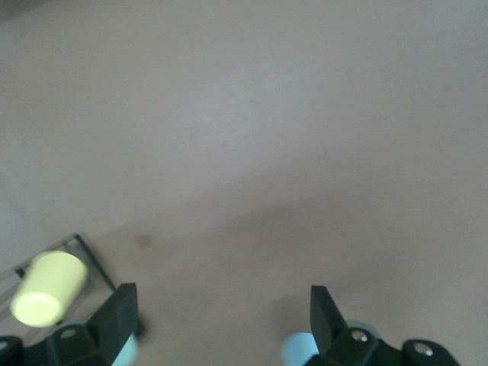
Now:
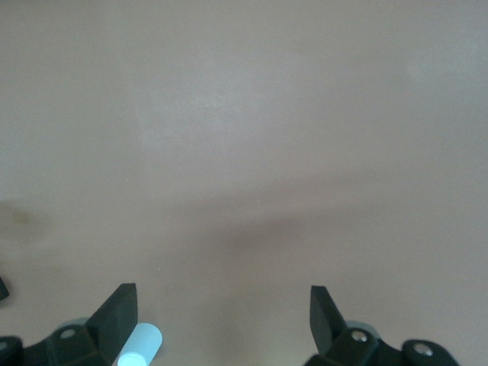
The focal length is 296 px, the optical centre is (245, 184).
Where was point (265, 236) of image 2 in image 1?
[422, 206]
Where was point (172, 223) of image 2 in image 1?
[312, 212]
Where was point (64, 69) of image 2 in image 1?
[163, 59]
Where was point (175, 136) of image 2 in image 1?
[302, 110]
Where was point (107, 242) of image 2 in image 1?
[240, 249]
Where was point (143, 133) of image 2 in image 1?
[264, 114]
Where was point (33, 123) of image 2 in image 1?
[138, 130]
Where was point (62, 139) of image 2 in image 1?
[173, 140]
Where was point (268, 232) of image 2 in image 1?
[424, 200]
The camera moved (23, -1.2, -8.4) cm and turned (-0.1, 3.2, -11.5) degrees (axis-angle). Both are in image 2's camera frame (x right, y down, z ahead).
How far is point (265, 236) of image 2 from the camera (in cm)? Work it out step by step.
Match in image 1: (422, 206)
Lens distortion: small
With the camera's turn undone = (422, 206) rotated by (0.1, -3.2, 11.5) degrees = (393, 237)
Parallax in x = 393 − 265 = 128 px
Pixels from centre = 393 − 245 = 148 px
Depth = (focal length × move right − pixels from centre × move ahead) ÷ parallax = (296 × 23 − 148 × (-8.4)) ÷ 128 = (6808 − (-1243.2)) ÷ 128 = 8051.2 ÷ 128 = 62.9 cm
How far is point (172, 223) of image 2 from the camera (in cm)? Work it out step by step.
Match in image 1: (312, 212)
Lens distortion: small
With the camera's turn undone = (312, 212) rotated by (0.1, -3.2, 11.5) degrees = (288, 222)
Parallax in x = 288 − 172 = 116 px
Pixels from centre = 288 − 245 = 43 px
Depth = (focal length × move right − pixels from centre × move ahead) ÷ parallax = (296 × 23 − 43 × (-8.4)) ÷ 116 = (6808 − (-361.2)) ÷ 116 = 7169.2 ÷ 116 = 61.8 cm
